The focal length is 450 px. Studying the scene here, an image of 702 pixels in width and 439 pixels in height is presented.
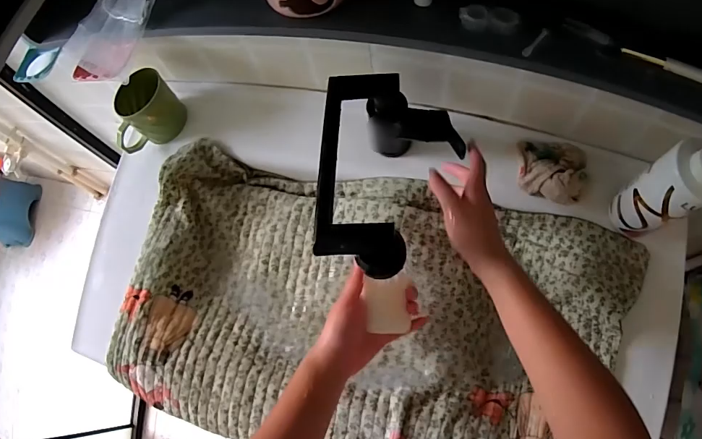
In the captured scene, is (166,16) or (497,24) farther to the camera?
(166,16)

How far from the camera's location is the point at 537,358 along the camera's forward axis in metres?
0.35

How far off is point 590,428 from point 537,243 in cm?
32.2

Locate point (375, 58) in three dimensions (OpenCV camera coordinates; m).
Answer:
(0.026, -0.205, 0.540)

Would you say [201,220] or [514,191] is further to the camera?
[201,220]

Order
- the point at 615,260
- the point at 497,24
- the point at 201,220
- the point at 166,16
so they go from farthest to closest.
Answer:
1. the point at 201,220
2. the point at 615,260
3. the point at 166,16
4. the point at 497,24

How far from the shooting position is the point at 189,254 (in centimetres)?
63.7

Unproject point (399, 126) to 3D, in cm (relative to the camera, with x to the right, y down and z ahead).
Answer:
(5.7, -11.4, 53.5)

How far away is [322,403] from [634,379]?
403 millimetres

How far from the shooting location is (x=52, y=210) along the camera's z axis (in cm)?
184.3

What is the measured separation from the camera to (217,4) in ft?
1.34

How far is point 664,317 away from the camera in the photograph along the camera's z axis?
1.573 feet

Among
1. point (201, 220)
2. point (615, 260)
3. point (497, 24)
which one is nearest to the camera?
point (497, 24)

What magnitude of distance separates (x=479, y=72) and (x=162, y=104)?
17.92 inches

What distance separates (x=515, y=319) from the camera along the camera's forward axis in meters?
0.39

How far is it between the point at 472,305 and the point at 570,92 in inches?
11.98

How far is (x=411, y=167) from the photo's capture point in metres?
0.60

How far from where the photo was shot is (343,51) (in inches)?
21.19

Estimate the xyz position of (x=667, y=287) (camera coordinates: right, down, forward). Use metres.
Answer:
(0.432, 0.086, 0.494)

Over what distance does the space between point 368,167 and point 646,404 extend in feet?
1.67

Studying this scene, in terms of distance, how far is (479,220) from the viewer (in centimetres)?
43.0

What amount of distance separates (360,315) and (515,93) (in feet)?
1.11
